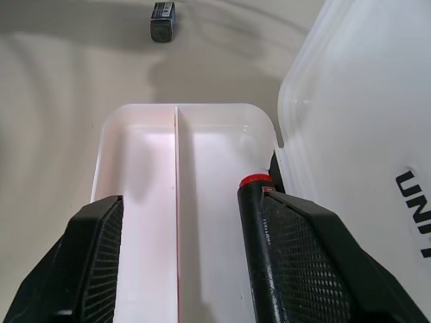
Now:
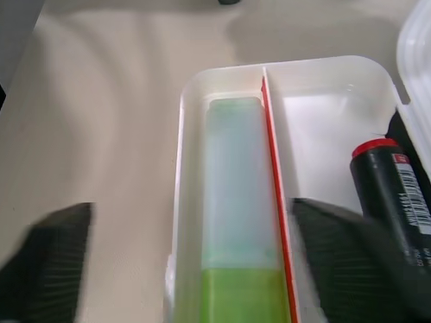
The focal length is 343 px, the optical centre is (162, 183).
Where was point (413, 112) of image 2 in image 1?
[285, 155]
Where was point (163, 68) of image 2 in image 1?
[93, 96]
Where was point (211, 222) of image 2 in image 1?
hidden
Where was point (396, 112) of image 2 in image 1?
[274, 153]
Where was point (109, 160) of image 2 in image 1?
[33, 176]
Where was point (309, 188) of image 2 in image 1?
[205, 211]
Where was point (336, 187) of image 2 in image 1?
[226, 212]
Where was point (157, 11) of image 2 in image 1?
[93, 43]
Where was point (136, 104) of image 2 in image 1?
[64, 126]
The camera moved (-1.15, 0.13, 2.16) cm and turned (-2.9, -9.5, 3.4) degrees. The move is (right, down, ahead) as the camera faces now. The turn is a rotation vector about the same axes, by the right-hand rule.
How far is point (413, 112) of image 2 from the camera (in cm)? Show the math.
In image 1: (285, 155)
Lens distortion: small
With the camera's turn undone = (285, 155) rotated by (2.9, 9.5, -3.4) degrees = (352, 125)
Shift in x = 352 − 413 = -61 px
Pixels from centre = 352 − 162 = 190 px
Depth = (focal length × move right − pixels from centre × move ahead) ÷ shift = (343 × (-1.15) − 190 × 2.16) ÷ (-61) = (-394.45 − 410.4) ÷ (-61) = -804.85 ÷ (-61) = 13.2 cm
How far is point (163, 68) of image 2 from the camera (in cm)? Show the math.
In image 1: (93, 96)
Lens distortion: small
With the camera's turn undone = (93, 96) rotated by (2.9, 9.5, -3.4) degrees = (145, 82)
Shift in x = 145 − 163 = -18 px
Pixels from centre = 145 − 162 = -17 px
Depth = (focal length × move right − pixels from centre × move ahead) ÷ shift = (343 × (-1.15) − (-17) × 2.16) ÷ (-18) = (-394.45 − (-36.72)) ÷ (-18) = -357.73 ÷ (-18) = 19.9 cm
